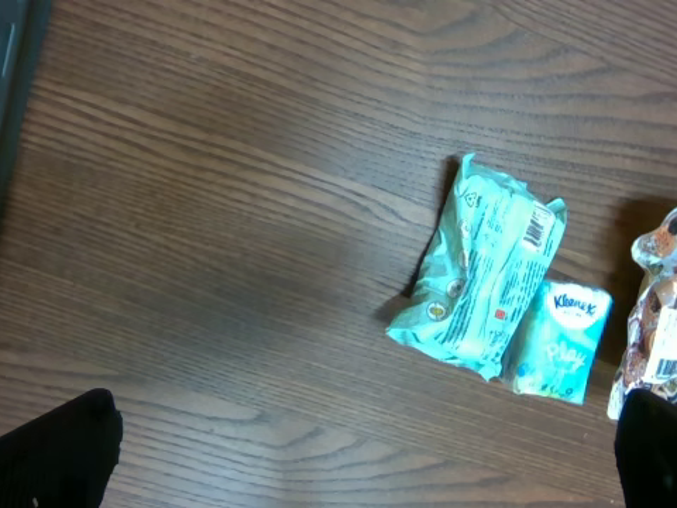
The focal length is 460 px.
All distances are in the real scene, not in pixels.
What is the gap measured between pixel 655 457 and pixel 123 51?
0.304 metres

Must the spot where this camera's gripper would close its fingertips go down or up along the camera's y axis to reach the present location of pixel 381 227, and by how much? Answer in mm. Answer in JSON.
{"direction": "up", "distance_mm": 51}

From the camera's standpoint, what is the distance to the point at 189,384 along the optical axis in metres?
0.299

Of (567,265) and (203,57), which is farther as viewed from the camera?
(567,265)

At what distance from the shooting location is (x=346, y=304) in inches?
11.71

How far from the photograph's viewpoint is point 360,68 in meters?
0.277

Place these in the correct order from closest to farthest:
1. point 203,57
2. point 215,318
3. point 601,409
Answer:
point 601,409
point 203,57
point 215,318

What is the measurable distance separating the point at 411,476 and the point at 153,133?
0.283 metres

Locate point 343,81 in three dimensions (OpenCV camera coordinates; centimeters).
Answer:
(0.3, -10.5, 27.8)

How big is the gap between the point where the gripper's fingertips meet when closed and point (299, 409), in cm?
22.4

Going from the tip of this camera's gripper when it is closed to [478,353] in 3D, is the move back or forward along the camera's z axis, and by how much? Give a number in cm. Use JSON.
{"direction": "forward", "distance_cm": 17.2}

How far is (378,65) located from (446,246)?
11.7 cm

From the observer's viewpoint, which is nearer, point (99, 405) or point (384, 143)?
point (99, 405)

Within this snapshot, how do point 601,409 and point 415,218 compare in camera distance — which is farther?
point 415,218

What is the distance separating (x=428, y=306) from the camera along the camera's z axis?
0.878 ft

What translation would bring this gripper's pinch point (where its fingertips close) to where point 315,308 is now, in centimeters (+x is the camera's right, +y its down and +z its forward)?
(-1.6, 0.1, 20.1)

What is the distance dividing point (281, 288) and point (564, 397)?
18.7 cm

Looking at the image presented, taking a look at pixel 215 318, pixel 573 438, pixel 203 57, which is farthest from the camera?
pixel 573 438

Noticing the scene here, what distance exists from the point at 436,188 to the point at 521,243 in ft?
0.202

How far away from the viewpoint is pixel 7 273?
0.282 metres

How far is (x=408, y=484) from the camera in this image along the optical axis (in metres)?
0.319

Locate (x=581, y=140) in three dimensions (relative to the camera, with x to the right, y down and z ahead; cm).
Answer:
(15.7, -7.3, 29.2)

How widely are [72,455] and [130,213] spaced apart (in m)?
0.225

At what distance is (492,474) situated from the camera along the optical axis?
0.322 meters

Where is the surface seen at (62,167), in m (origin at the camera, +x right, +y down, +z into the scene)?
(-0.165, -0.052, 0.275)

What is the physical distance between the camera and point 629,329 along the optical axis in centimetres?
28.6

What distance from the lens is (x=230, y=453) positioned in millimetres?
308
